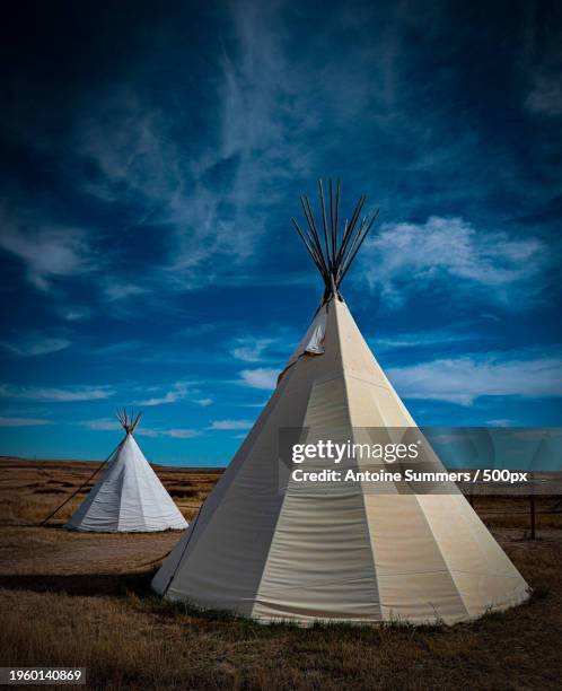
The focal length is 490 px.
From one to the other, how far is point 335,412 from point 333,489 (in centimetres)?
109

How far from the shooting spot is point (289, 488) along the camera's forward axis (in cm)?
607

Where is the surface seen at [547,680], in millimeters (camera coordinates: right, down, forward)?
(2269, 2845, 4188)

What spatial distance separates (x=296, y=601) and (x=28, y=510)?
19.2 metres

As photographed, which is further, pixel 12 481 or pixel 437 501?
pixel 12 481

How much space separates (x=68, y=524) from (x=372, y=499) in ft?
45.4

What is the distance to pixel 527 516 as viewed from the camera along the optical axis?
20938 mm

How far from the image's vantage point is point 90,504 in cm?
1628

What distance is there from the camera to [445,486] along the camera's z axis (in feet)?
22.4

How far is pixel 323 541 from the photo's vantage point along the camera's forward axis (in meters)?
5.62

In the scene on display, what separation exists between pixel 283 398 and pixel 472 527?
123 inches

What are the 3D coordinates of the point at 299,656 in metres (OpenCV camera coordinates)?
(0.17, 2.84, 4.49)

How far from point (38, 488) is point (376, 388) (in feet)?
118

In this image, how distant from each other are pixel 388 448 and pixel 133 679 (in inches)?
150

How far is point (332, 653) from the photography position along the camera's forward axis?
451cm

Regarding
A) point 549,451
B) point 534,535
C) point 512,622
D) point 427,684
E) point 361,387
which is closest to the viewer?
point 427,684

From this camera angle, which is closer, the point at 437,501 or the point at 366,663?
the point at 366,663

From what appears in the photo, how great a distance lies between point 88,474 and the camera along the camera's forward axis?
62.1m

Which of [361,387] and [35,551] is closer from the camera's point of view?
[361,387]

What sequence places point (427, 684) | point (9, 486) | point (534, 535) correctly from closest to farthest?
point (427, 684) → point (534, 535) → point (9, 486)

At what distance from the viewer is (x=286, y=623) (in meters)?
5.17

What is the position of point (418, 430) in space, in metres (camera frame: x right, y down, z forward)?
(2.02, 1.26, 7.27)

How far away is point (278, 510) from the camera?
5.93 meters
